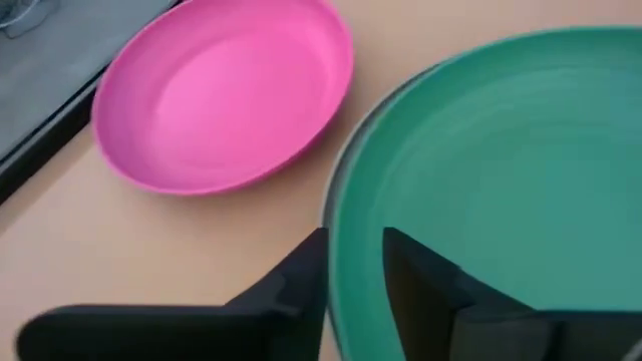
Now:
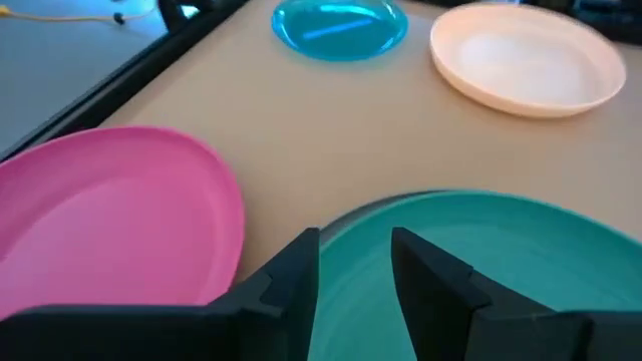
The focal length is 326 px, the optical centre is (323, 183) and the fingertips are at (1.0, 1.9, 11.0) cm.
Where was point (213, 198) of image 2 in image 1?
[323, 54]
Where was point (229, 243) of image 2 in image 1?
[335, 92]
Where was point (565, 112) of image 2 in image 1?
out of view
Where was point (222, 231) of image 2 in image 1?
[329, 84]
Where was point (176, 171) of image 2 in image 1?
[292, 29]
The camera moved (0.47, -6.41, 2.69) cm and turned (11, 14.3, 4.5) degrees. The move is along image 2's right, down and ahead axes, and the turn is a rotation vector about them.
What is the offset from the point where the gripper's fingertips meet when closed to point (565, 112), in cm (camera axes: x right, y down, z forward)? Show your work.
Same point in image 1: out of view, so can't triangulate
Depth by eye ≈ 27.4 cm
Right of the camera ≈ 20.6 cm
Down from the camera ≈ -6.0 cm
From the fingertips = (right, down, depth) − fingertips = (20.6, -6.0, 27.4) − (1.0, 1.9, 11.0) = (19.6, -7.9, 16.4) cm
Between the fingers? no
